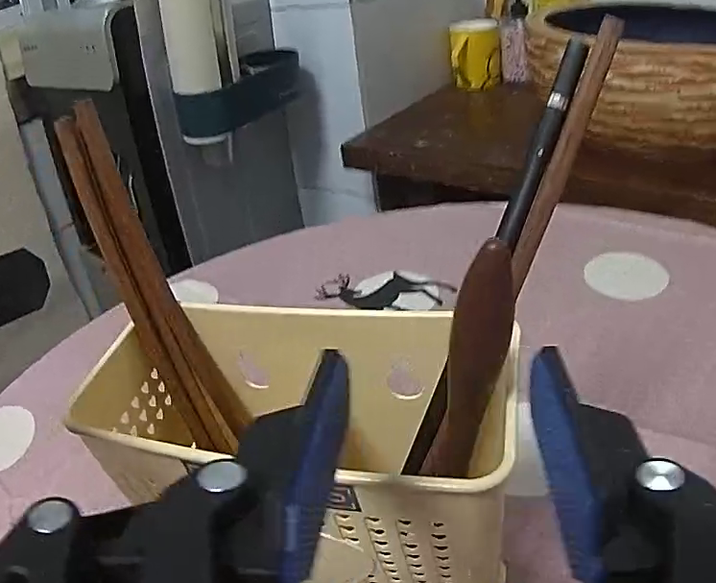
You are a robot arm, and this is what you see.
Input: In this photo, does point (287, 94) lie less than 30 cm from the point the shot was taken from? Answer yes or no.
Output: no
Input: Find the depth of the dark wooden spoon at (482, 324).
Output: 14 cm
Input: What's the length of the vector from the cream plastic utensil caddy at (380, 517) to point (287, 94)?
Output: 72 cm
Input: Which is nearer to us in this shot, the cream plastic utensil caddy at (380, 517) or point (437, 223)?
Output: the cream plastic utensil caddy at (380, 517)
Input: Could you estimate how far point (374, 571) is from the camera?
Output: 18 cm
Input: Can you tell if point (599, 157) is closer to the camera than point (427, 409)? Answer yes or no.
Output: no
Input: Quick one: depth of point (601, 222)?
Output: 51 cm
